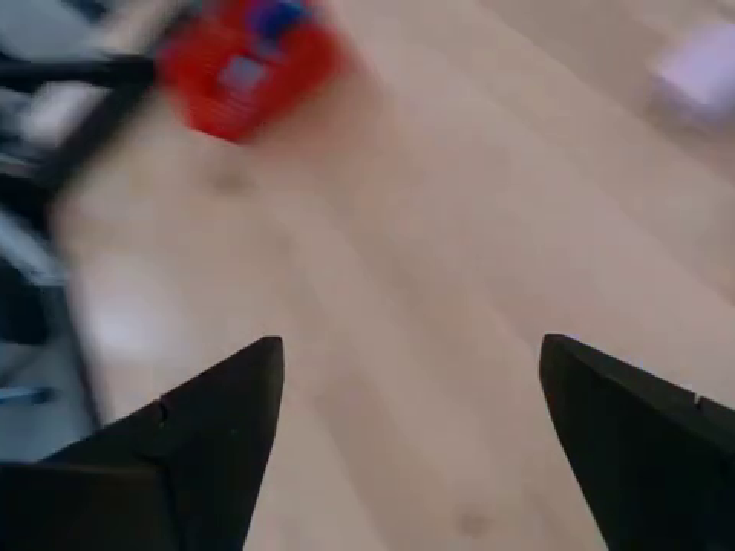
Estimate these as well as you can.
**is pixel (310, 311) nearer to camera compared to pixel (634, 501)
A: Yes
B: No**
B

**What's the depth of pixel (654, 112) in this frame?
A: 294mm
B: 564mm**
A

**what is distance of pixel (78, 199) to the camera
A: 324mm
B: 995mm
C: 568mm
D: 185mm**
C

